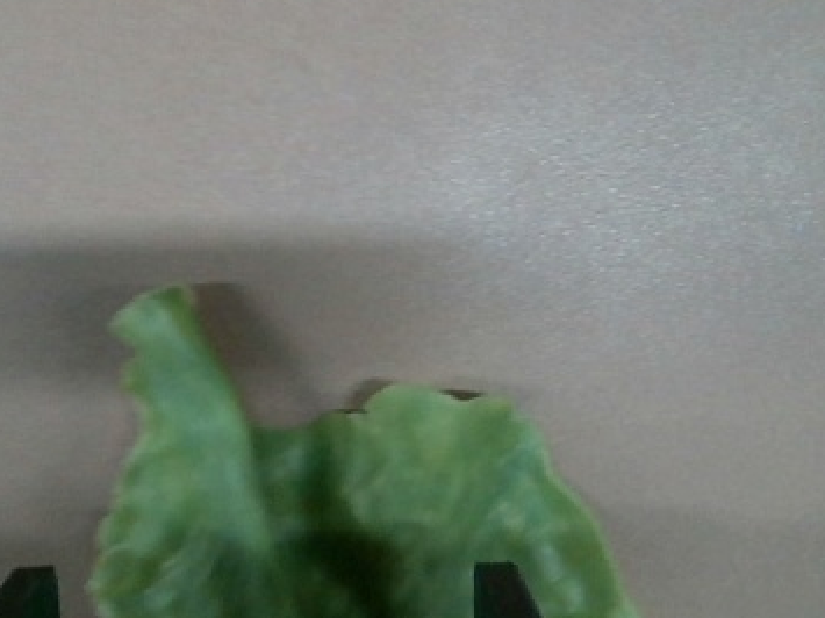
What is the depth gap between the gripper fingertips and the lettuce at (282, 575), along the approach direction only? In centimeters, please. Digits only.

1.8

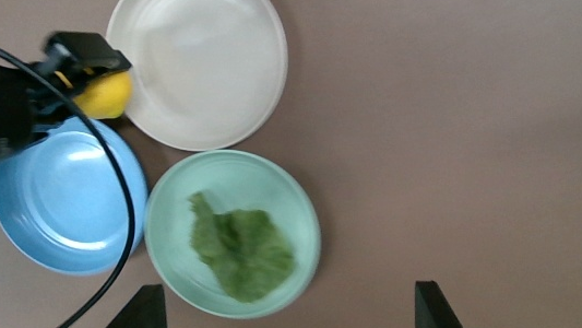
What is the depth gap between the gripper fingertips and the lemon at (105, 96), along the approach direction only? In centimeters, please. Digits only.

22.0

